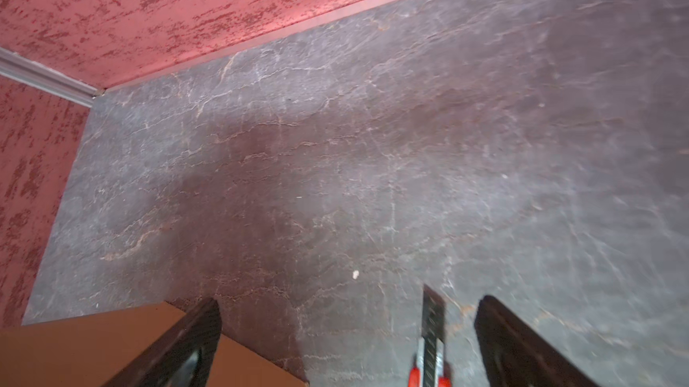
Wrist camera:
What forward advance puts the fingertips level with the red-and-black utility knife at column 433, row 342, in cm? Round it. 6 centimeters.
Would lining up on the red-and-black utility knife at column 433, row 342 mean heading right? Yes.
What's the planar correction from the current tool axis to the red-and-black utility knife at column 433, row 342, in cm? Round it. Right: 7 centimeters, then down: 12 centimeters.
